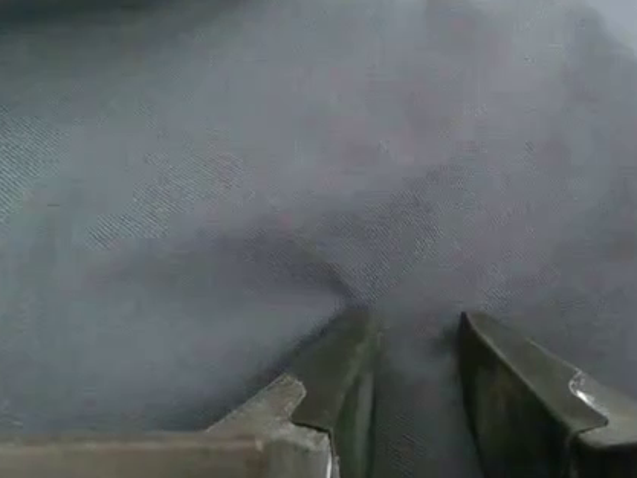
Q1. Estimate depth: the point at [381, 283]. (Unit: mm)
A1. 109

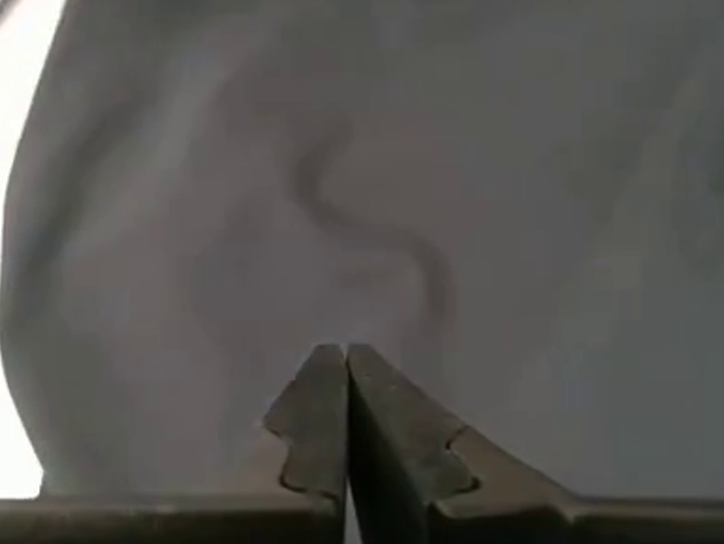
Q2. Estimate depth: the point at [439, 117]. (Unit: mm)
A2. 191

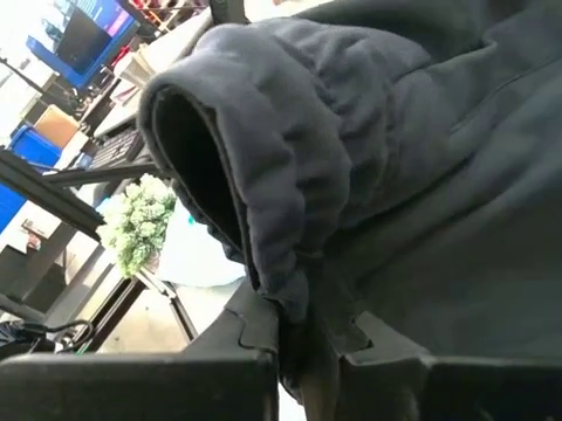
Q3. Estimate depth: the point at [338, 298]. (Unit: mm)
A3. 79

